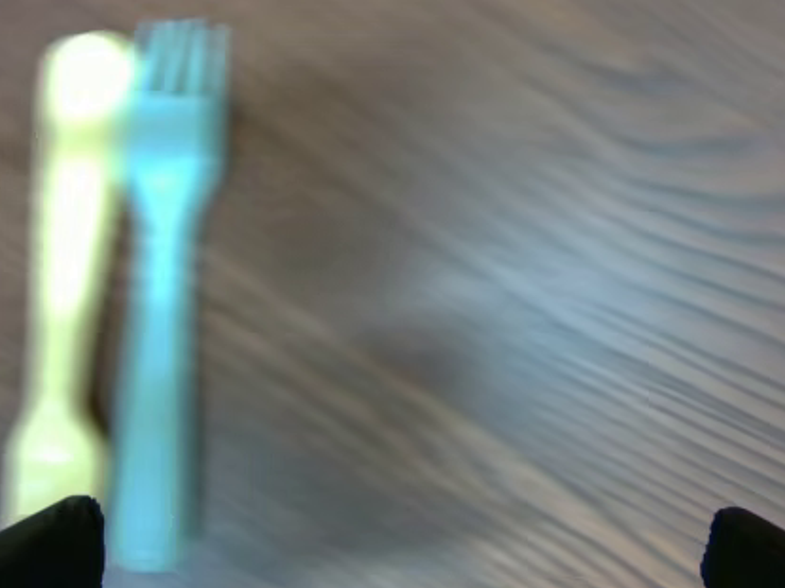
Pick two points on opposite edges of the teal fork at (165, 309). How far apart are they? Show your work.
Physical size ~ 15.9 cm
Edges: (150, 569), (182, 21)
Apparent size = sqrt((182 - 150)**2 + (569 - 21)**2) = 549 px
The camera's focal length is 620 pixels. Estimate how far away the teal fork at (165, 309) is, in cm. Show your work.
Depth = focal length * physical size / apparent size = 620 * 15.9 / 549 = 18.0 cm
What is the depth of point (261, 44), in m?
0.177
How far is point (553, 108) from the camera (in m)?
0.184
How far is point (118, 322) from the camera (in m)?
0.179
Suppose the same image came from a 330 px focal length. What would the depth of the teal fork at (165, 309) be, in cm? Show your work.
Depth = focal length * physical size / apparent size = 330 * 15.9 / 549 = 9.6 cm
